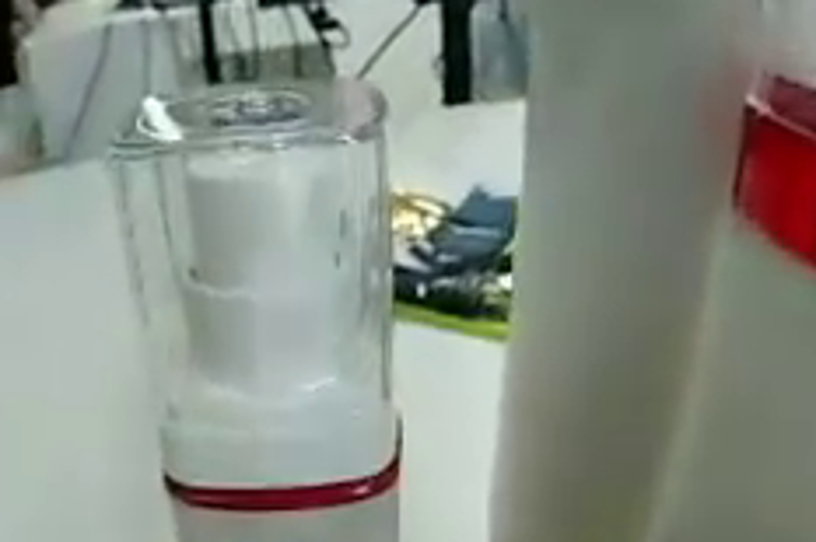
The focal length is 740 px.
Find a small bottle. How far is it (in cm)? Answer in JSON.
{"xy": [253, 201], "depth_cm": 6.6}
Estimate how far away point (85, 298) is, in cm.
31.9
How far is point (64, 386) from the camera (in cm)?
25.6
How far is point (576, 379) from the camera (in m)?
0.089
